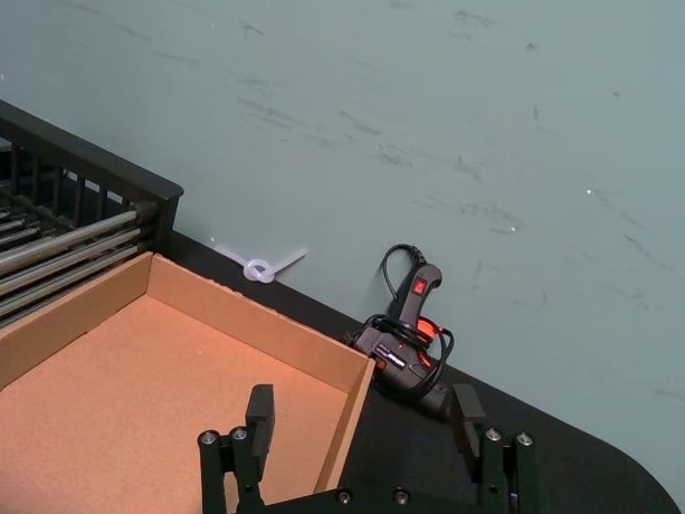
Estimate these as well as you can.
**For this photo, is point [530, 156] or point [341, 245] closer to the camera? Answer in a sentence.**
I'd say point [530, 156].

**How much distance separates the camera from point [548, 84]? Answer in a sentence.**
Its depth is about 0.319 m.

**Guess how far point [388, 276] is from the lens. Tell me briefly.**
Somewhere near 0.411 m.

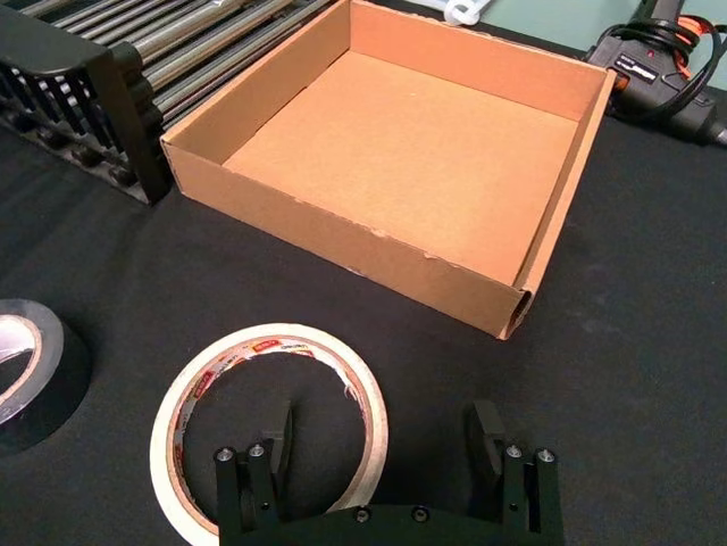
**For this photo, is point [682, 48] or point [453, 16] closer to the camera? Answer in a sentence.**
I'd say point [682, 48].

**How much distance separates the camera from point [111, 346]? Answer in a sentence.**
Its depth is about 0.203 m.

**Guess how far point [557, 445] is from the lens. Tell me briefly.**
Somewhere near 0.181 m.

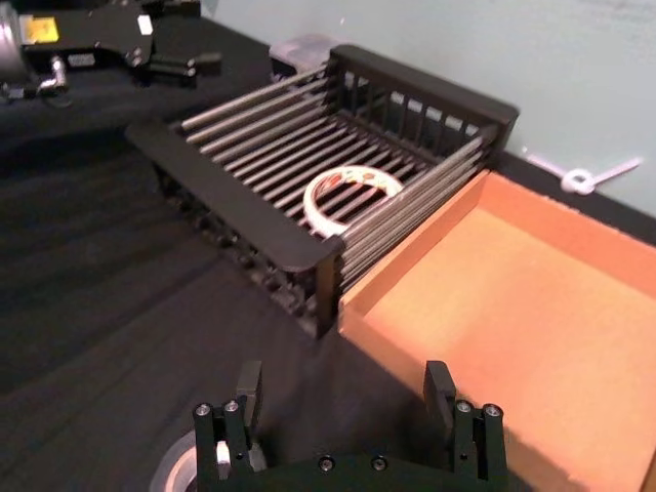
**For this photo, is point [573, 229] or point [374, 368] closer to the camera? Answer in a sentence.**
I'd say point [374, 368].

**How much distance separates the camera from point [248, 268]? Answer in a sentence.**
Its depth is about 0.329 m.

**Guess how far point [337, 260] is from the lens. Tell me briefly.**
Somewhere near 0.255 m.

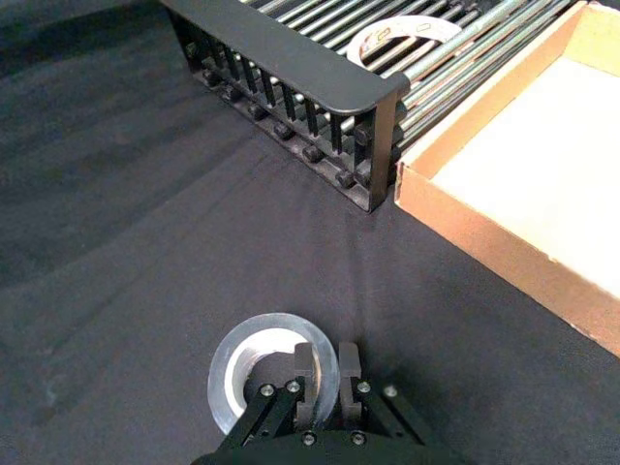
**How much distance separates the camera from point [357, 342]? Answer in a sentence.**
Its depth is about 0.195 m.

**Guess how far point [372, 90] is from the lens. Tell me briefly.**
Somewhere near 0.168 m.

